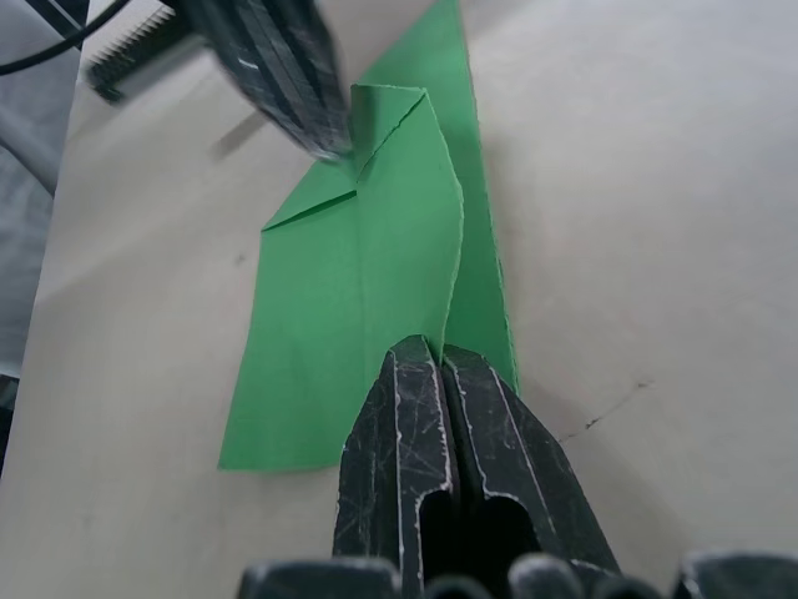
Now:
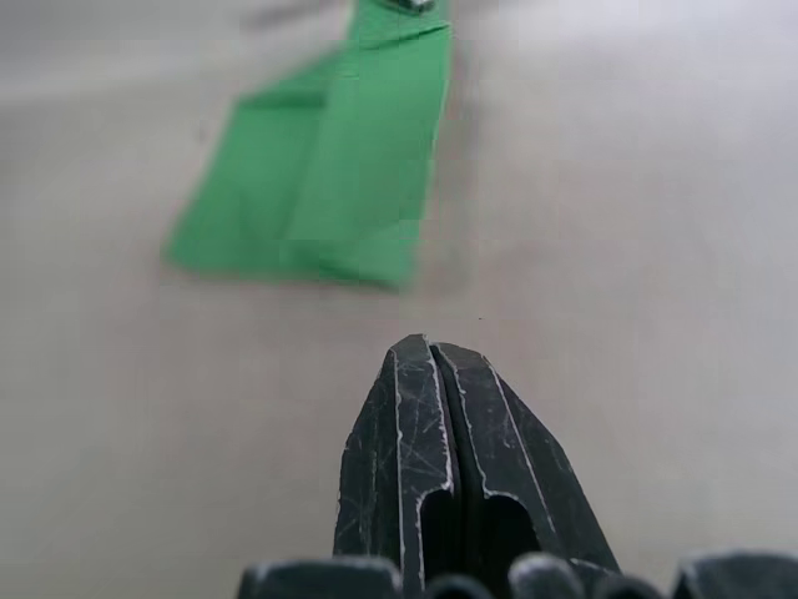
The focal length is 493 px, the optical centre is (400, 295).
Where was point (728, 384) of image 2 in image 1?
out of view
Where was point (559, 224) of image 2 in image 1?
[699, 358]
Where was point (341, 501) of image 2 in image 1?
on the gripper
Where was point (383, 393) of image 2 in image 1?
on the gripper
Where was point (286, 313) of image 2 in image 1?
hidden
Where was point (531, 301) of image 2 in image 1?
[664, 510]
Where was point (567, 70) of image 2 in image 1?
[688, 70]
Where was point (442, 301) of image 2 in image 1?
hidden
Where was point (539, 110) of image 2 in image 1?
[647, 154]
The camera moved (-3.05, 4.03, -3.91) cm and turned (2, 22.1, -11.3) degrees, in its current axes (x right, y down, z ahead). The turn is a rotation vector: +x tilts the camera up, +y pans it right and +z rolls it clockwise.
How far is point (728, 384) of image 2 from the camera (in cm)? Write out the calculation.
Match in image 1: out of view, so can't triangulate
Estimated depth ≈ 11.0 cm
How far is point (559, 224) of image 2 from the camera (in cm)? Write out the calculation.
Match in image 1: (699, 358)
Lens distortion: small
Without the rotation = (699, 358) rotated by (-2, -22.1, 11.3) degrees = (465, 399)
Parallax in y = 399 − 224 = 175 px
Pixels from centre = 399 − 295 = 104 px
Depth = (focal length × move down − pixels from centre × move ahead) ÷ parallax = (493 × 4.03 − 104 × (-3.91)) ÷ 175 = (1986.79 − (-406.64)) ÷ 175 = 2393.43 ÷ 175 = 13.7 cm
